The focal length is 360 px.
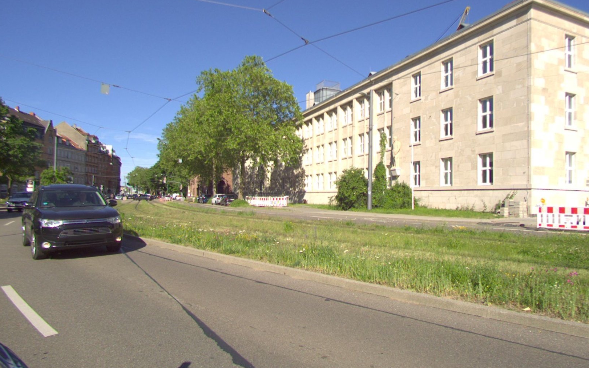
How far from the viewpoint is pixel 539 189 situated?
66.4 ft

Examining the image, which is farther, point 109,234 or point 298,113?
point 298,113

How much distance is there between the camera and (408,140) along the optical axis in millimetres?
29831

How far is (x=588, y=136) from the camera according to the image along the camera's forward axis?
22.3 m

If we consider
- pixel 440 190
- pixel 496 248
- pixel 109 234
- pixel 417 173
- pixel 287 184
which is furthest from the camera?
pixel 287 184

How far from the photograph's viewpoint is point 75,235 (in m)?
8.58

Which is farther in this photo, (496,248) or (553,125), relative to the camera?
(553,125)

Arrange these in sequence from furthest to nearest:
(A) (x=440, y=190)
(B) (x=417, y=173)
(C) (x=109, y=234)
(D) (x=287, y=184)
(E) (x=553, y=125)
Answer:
1. (D) (x=287, y=184)
2. (B) (x=417, y=173)
3. (A) (x=440, y=190)
4. (E) (x=553, y=125)
5. (C) (x=109, y=234)

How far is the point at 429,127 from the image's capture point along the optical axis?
27713 millimetres

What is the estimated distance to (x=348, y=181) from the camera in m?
27.6

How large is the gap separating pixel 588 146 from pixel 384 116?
50.5 feet

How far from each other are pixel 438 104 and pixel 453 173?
17.4 feet

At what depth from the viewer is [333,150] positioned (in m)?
42.2

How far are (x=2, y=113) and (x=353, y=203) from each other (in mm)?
38257

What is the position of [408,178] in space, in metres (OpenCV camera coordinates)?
(9.41, -0.48, 29.75)

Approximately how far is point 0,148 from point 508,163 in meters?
48.5

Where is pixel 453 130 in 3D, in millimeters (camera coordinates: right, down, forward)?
(11233, -3634, 25404)

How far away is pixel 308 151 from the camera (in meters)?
49.1

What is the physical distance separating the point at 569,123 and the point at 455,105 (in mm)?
6722

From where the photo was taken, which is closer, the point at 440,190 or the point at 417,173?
the point at 440,190

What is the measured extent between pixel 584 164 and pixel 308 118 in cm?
3141

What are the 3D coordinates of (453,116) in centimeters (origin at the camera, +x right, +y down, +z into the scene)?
(1247, -513, 2824)

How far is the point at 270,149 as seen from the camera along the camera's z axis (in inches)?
1467
